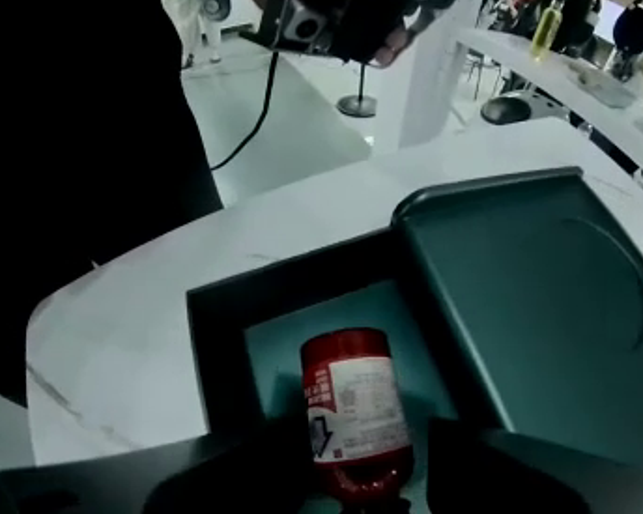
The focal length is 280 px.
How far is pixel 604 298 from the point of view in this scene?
102 millimetres

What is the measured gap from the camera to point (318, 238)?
222 millimetres

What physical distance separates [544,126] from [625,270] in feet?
1.037

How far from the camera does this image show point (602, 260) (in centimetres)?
11.4

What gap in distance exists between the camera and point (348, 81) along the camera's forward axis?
2.598 meters

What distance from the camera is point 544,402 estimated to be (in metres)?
0.082

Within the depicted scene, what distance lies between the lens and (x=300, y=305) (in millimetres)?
179

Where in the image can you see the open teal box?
[221,322]

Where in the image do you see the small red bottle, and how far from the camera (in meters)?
(354,423), 0.087 meters

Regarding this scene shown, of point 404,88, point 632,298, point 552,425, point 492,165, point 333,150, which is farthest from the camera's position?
point 333,150

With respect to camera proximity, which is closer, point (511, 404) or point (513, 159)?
point (511, 404)

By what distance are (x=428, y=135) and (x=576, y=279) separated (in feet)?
3.793

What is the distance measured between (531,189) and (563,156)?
0.248 metres

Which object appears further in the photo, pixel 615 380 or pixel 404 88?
pixel 404 88

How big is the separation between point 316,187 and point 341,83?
2834mm

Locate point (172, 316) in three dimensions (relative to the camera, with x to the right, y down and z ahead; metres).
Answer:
(-0.106, 0.040, 0.192)

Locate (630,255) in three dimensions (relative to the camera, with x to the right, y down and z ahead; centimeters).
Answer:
(18.7, -0.7, 11.4)

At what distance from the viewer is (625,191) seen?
245 mm

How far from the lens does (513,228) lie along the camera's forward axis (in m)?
0.127
